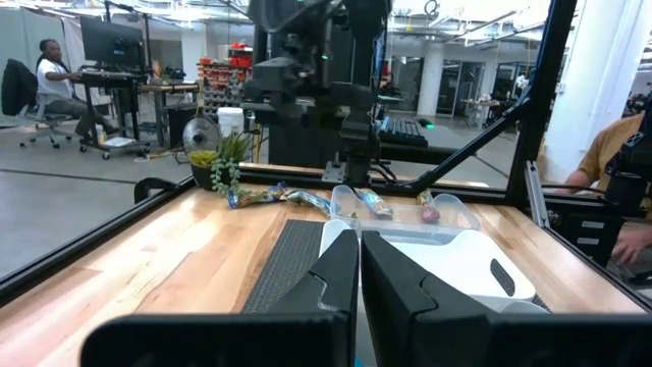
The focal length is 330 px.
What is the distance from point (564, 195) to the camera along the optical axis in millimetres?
739

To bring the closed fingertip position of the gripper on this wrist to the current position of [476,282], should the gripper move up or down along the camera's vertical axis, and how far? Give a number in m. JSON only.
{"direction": "down", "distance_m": 0.085}

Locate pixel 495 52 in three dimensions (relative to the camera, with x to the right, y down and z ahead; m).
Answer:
(2.057, -1.660, 4.043)

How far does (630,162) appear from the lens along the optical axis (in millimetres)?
688

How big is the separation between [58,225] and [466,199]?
8.300 ft

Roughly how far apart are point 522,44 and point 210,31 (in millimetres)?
3869

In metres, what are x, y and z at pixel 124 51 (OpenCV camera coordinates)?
(-2.166, -1.433, 3.455)

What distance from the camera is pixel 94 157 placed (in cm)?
355.1

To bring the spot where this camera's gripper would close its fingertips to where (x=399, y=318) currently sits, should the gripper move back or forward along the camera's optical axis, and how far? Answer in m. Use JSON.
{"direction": "back", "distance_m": 0.045}

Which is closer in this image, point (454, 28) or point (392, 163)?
point (392, 163)

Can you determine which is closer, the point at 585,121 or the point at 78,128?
the point at 585,121

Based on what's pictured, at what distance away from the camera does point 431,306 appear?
0.059m

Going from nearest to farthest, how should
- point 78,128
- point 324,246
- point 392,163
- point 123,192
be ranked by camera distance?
1. point 324,246
2. point 392,163
3. point 123,192
4. point 78,128

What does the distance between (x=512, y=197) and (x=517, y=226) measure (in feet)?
0.414

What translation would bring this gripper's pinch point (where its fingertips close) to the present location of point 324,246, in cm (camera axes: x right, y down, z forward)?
(-1.5, 4.3, 23.5)

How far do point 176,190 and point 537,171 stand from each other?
75.1 centimetres

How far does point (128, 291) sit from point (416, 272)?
16.35 inches

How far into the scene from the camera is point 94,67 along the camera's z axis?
11.427ft

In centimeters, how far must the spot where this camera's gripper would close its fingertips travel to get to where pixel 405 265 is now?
3.3

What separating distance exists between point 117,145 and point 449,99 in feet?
12.948

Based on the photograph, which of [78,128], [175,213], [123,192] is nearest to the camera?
[175,213]

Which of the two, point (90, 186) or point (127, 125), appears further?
point (127, 125)

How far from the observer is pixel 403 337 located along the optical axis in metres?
0.062

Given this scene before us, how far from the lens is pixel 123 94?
3.546 meters

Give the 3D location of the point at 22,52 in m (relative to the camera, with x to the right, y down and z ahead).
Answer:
(-3.366, -1.475, 3.591)

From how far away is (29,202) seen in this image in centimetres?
244.5

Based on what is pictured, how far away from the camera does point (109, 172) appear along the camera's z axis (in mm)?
3115
